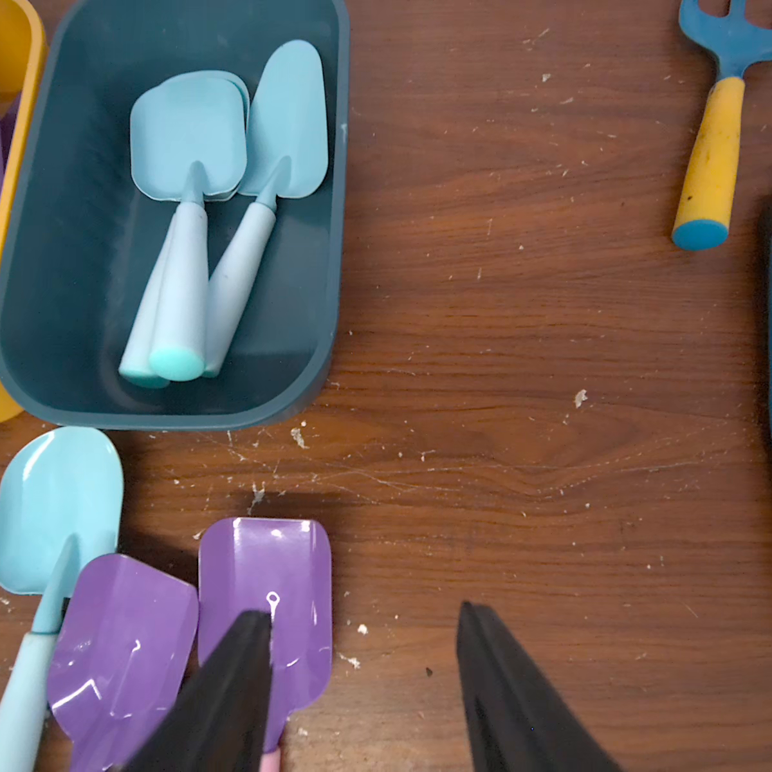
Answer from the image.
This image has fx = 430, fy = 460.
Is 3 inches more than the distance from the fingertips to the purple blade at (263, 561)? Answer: no
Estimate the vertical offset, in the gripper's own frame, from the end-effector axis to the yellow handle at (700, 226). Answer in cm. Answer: 5.4 up
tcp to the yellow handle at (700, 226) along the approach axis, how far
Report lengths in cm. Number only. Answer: 19.9
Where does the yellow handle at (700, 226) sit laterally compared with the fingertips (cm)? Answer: 19.5 right
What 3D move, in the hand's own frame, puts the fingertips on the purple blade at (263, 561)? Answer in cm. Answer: 4.8 left; 8.6 down; 10.0 forward
